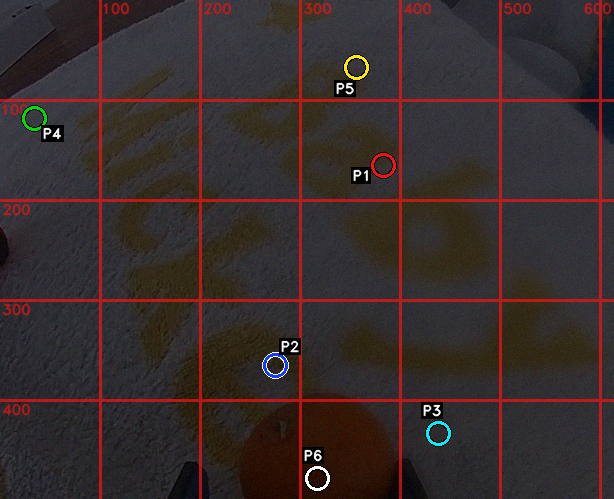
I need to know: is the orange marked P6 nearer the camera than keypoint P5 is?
yes

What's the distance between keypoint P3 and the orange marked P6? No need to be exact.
0.04m

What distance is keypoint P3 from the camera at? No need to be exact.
0.12m

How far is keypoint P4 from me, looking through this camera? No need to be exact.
0.30m

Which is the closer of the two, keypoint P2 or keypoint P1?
keypoint P2

